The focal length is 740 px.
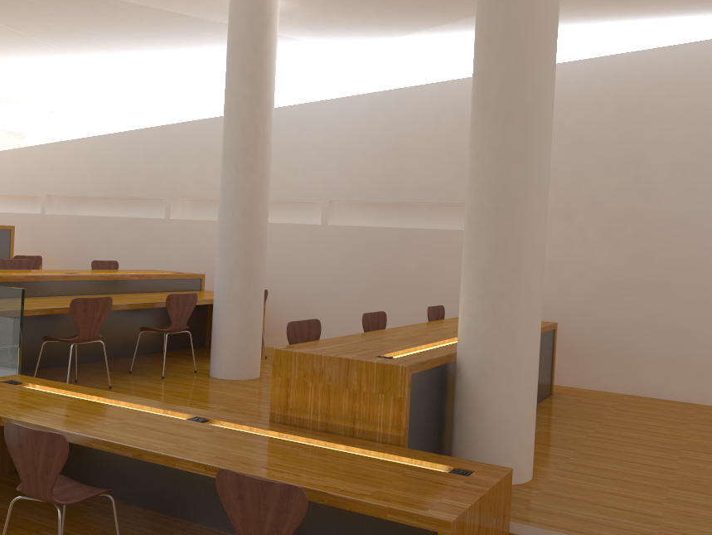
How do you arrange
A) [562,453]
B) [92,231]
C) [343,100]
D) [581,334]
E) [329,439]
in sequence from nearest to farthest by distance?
1. [329,439]
2. [562,453]
3. [581,334]
4. [343,100]
5. [92,231]

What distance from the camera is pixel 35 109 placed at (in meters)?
10.2

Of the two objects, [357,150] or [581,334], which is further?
[357,150]

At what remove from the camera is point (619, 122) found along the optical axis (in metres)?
6.48

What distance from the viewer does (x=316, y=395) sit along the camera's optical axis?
3.68m

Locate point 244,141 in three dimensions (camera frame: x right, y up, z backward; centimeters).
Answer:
(-92, 104, -607)

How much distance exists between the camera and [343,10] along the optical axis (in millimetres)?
6467

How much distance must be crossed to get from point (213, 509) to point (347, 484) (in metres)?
1.35

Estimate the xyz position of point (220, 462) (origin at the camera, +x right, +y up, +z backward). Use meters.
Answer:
(-0.56, -0.80, -3.04)

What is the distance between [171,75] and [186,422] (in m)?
6.37

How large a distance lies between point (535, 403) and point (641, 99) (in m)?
3.73

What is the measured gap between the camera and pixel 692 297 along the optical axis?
6.21m

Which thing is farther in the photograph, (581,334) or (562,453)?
(581,334)

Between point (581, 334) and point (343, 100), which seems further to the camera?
point (343, 100)

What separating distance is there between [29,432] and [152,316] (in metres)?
4.19

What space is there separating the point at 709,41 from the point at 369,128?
10.6 ft

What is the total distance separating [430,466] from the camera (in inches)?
127

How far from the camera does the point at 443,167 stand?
23.8 feet

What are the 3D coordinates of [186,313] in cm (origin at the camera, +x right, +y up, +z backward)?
(-143, -39, -622)

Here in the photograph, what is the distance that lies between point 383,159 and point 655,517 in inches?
192

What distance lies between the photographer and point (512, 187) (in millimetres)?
3668

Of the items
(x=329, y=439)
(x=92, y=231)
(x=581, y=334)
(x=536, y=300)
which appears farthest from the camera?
(x=92, y=231)

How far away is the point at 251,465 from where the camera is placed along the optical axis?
302 centimetres
